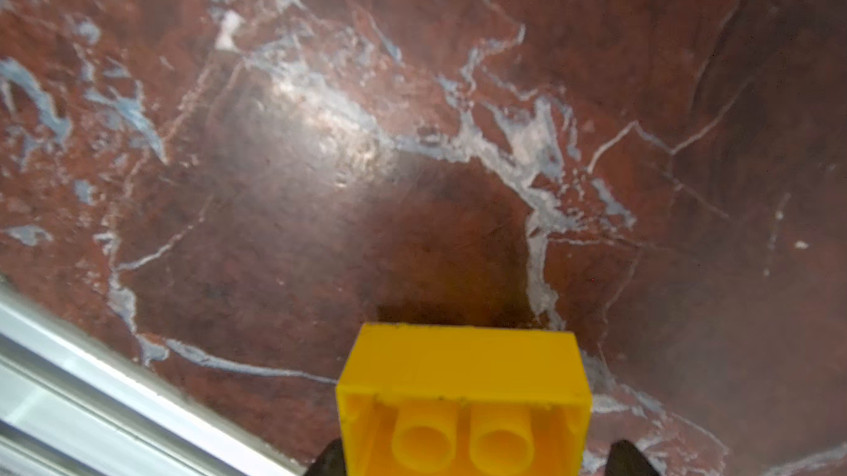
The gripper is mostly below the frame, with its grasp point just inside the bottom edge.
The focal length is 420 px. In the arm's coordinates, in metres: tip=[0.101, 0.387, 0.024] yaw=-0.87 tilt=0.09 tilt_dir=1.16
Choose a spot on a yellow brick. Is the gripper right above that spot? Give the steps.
Yellow brick: pixel (462, 367)
Spot straight below the gripper: (480, 456)
Error right in the image ≈ -0.003 m
Error up in the image ≈ 0.022 m
Image right, in the arm's axes = (cos(yaw), sin(yaw)) = (cos(-0.87), sin(-0.87)) = (0.645, -0.764)
Image up, in the arm's axes = (-sin(yaw), cos(yaw)) = (0.764, 0.645)
Move = error right × image right + error up × image up = -0.003 × (0.645, -0.764) + 0.022 × (0.764, 0.645) = (0.015, 0.016) m
Target = tip + move = (0.101, 0.387) + (0.015, 0.016) = (0.116, 0.403) m
Length of the move = √(0.015² + 0.016²) = 0.022 m
Lined up (within 0.02 m)? 0.022 ≥ 0.02, so no
